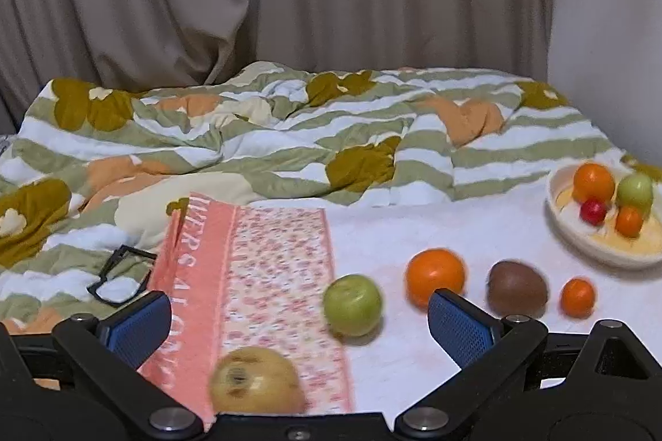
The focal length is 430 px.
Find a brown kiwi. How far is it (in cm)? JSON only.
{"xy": [518, 287], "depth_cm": 34.1}
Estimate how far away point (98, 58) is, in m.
1.315
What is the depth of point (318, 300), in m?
0.403
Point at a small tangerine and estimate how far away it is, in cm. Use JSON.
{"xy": [577, 296], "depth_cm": 32.9}
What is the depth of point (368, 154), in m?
0.912
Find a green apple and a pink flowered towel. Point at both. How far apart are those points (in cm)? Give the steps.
Green apple: at (352, 303), depth ≈ 34.3 cm
Pink flowered towel: at (259, 257), depth ≈ 45.9 cm
Difference in the image plane ≈ 8.9 cm
Depth difference = 45.9 - 34.3 = 11.6 cm
Total distance = √(difference in the image plane² + depth difference²) = √(8.9² + 11.6²) = 14.6 cm
